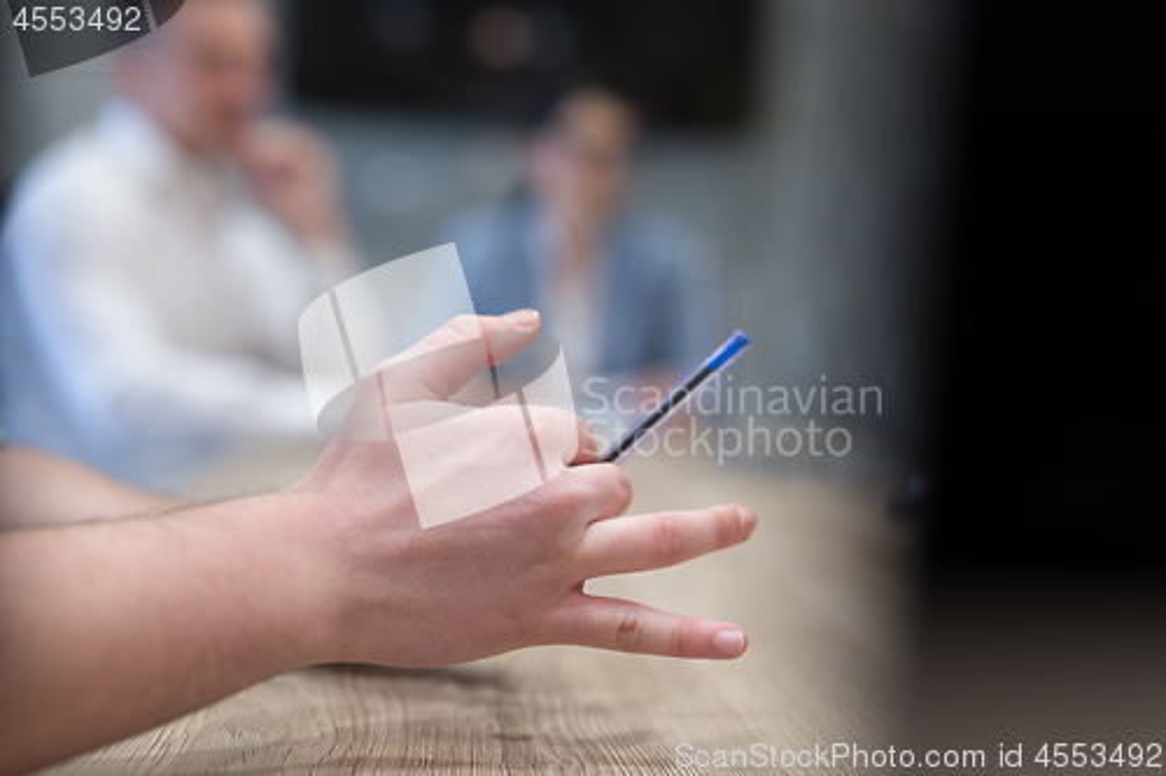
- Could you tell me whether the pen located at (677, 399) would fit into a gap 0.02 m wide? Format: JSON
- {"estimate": true}
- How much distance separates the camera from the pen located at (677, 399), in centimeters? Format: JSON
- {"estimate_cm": 39.9}
